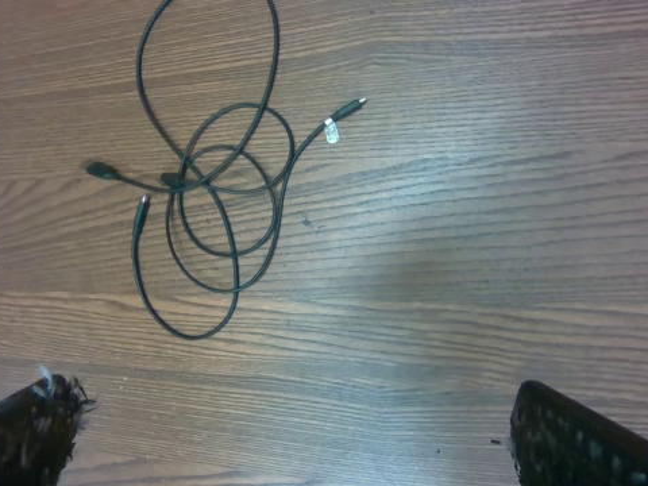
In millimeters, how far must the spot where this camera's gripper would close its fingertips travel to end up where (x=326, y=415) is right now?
318

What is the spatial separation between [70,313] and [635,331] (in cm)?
50.7

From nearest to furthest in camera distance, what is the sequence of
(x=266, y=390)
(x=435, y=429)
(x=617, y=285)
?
(x=617, y=285)
(x=435, y=429)
(x=266, y=390)

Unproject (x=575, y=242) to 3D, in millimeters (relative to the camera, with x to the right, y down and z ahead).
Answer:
(195, -1, 348)

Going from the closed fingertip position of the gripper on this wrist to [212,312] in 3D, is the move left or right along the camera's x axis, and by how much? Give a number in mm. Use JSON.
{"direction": "left", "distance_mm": 100}

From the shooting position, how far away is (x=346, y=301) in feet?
1.260

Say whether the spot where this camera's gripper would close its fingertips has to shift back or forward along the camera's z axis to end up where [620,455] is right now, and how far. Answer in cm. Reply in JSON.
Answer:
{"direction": "back", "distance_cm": 2.8}

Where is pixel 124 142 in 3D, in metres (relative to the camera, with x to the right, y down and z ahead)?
(-0.198, -0.100, 0.423)

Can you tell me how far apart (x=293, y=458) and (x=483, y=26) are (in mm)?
404

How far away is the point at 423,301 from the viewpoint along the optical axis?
37.2cm

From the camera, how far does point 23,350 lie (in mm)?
452

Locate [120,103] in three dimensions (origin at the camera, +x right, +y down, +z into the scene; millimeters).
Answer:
(-202, -139, 423)

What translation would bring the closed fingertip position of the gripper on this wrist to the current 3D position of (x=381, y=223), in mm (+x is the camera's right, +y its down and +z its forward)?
(53, -51, 282)

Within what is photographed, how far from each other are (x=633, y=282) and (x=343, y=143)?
0.250 m

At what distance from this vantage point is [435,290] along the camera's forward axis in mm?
369

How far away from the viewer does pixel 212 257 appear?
1.336 ft

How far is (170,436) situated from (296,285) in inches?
7.81

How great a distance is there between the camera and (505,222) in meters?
0.358

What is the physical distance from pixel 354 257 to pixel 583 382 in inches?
8.00

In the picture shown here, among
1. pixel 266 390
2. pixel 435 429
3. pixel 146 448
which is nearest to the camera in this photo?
pixel 435 429

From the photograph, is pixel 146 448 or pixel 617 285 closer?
pixel 617 285

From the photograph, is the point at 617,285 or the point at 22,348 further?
the point at 22,348

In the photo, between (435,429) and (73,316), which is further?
(73,316)

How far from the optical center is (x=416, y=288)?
0.372 m

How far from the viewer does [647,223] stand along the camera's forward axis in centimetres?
33.9

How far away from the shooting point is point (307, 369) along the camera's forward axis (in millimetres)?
392

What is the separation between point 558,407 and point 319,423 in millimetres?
339
